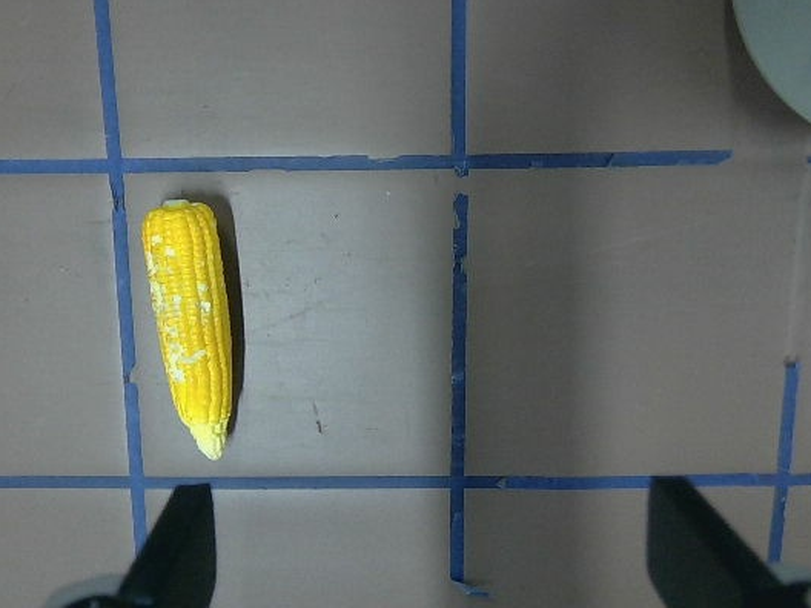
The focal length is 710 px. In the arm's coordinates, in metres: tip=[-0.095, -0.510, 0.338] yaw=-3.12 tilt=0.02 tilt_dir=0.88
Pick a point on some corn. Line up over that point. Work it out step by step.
Corn: at (183, 255)
Where the gripper would land: (397, 261)
Gap right in the image: about -0.137 m
Gap up in the image: about 0.014 m
Image right, in the arm's axes = (cos(yaw), sin(yaw)) = (cos(-3.12), sin(-3.12)) = (-1.000, -0.022)
Image up, in the arm's axes = (-sin(yaw), cos(yaw)) = (0.022, -1.000)
Move = gap right * image right + gap up * image up = -0.137 * (-1.000, -0.022) + 0.014 * (0.022, -1.000) = (0.137, -0.011) m
New position = tip + move = (-0.095, -0.510) + (0.137, -0.011) = (0.042, -0.521) m
Length of the move = sqrt(0.137^2 + (-0.011)^2) = 0.137 m
Lined up before the move (within 0.02 m)? 0.137 >= 0.02, so no
